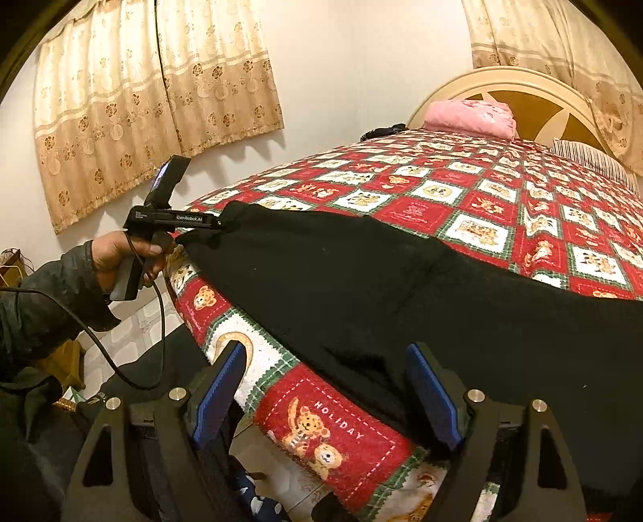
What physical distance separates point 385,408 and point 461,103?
1679 mm

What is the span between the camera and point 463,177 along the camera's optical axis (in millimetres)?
405

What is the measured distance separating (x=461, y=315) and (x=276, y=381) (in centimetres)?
13.1

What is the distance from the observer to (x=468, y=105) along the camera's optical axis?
3.383ft

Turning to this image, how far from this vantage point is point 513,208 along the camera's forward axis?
0.29m

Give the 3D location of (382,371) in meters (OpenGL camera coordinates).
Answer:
(0.034, -0.056, -0.136)

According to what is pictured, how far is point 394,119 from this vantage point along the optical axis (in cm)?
174.9

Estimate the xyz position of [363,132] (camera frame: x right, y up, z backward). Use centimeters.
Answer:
(36.5, 135.4, -202.4)

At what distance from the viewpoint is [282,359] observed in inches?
6.47

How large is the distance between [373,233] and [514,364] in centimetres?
17.4

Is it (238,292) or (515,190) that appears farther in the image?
(515,190)

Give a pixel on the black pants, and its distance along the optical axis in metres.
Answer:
[442, 289], 0.168 metres

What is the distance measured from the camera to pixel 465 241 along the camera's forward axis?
9.50 inches

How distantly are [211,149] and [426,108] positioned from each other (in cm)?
158.0

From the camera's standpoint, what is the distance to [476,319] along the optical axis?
139 mm

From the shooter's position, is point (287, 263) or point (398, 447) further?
point (287, 263)

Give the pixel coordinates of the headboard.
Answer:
(519, 86)

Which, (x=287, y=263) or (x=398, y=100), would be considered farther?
(x=398, y=100)

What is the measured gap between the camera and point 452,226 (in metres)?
0.27
